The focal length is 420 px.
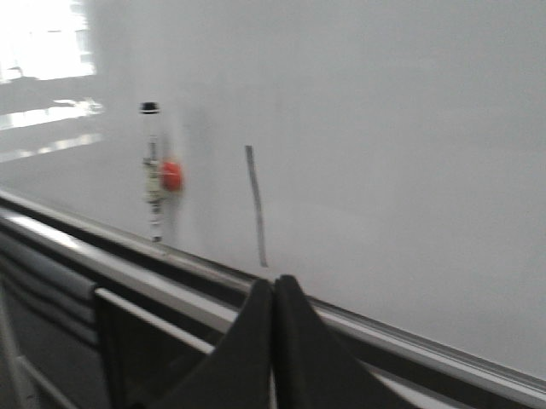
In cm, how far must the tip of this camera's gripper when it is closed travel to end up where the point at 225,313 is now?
31.1

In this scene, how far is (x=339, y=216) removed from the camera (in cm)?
29.4

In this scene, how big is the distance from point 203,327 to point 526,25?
38.6 centimetres

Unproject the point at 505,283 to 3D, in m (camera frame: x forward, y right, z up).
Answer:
(0.236, 0.128, -0.049)

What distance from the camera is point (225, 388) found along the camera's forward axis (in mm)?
65

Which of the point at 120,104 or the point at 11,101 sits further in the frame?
the point at 11,101

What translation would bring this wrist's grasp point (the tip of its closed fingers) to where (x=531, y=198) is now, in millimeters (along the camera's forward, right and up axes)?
(99, 130, 31)

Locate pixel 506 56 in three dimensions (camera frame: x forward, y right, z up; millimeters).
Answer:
(205, 112, 68)

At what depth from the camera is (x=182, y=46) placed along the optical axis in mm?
346

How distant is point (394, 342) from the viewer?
291 millimetres

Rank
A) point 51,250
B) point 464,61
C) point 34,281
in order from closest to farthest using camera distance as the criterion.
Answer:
point 464,61
point 51,250
point 34,281

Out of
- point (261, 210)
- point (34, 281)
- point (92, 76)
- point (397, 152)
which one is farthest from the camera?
point (34, 281)

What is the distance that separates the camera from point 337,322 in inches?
12.49

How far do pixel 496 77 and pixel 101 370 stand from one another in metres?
0.666

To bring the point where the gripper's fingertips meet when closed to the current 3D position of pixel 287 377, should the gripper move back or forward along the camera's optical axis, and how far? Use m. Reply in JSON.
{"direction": "back", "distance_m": 0.041}

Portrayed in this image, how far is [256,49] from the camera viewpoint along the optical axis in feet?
0.980

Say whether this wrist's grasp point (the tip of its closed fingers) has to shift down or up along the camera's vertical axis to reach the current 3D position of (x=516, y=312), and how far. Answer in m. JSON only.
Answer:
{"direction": "down", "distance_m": 0.034}

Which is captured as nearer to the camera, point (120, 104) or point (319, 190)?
point (319, 190)

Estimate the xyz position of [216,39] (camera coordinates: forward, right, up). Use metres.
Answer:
(0.320, -0.046, 0.119)

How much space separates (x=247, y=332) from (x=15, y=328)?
1018mm

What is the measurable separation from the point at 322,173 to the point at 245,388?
0.235 m

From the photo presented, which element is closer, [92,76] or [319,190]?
[319,190]

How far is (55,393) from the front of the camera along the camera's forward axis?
84.1 centimetres

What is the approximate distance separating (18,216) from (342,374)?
79.0 cm

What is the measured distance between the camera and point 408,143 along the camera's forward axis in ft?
0.813

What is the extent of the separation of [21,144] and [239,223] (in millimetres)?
444

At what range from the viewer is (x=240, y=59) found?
311 mm
